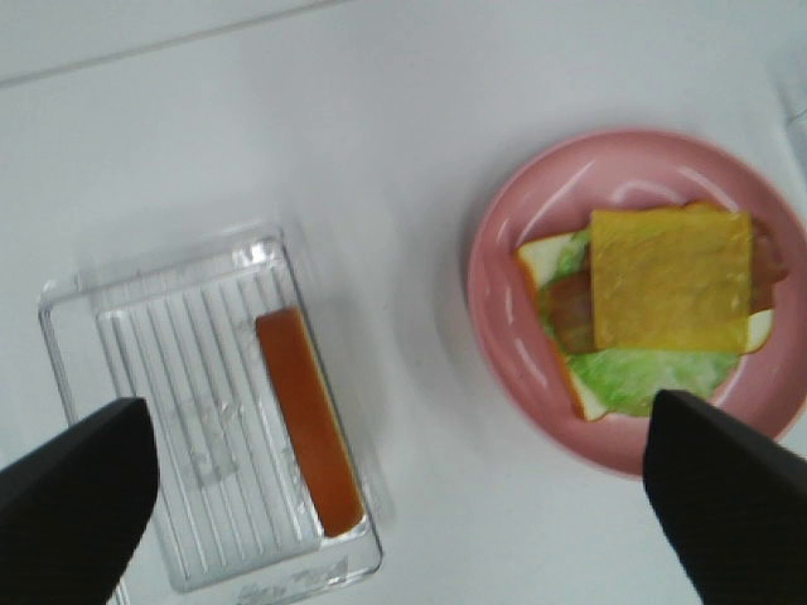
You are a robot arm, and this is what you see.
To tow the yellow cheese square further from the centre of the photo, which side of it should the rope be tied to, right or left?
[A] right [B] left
[A]
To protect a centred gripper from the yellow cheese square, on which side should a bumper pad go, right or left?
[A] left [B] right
[B]
